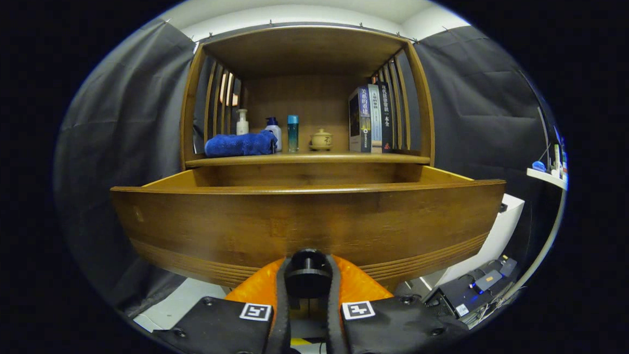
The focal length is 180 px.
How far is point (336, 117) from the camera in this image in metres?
0.697

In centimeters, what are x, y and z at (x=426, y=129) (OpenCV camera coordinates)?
(26.6, -13.4, 34.7)

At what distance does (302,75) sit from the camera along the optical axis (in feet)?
2.133

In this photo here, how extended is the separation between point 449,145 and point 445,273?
4.121ft

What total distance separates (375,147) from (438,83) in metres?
1.389

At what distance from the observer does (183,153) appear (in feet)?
1.083

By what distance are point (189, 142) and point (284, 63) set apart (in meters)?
0.470

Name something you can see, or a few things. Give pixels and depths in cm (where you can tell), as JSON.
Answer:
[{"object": "wooden countertop", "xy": [337, 159], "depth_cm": 34.9}, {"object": "blue-capped bottle", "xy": [274, 132]}, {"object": "folded blue towel", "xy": [241, 144], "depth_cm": 40.3}, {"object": "white pump bottle", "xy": [242, 121], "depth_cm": 59.7}, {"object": "small lidded pot", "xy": [321, 140], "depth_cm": 62.3}, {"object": "wooden drawer", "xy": [305, 217]}]

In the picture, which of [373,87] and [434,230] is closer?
[434,230]

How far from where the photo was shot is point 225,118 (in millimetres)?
546

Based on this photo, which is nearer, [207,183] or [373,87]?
[207,183]

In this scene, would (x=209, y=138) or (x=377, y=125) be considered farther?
(x=377, y=125)

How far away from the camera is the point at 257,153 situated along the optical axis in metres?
0.426

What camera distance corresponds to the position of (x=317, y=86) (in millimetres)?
665

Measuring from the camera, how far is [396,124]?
0.508m

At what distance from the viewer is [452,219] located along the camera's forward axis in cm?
14.9

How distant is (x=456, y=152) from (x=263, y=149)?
1504 mm

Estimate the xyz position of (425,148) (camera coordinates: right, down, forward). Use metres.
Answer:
(0.268, -0.082, 0.365)
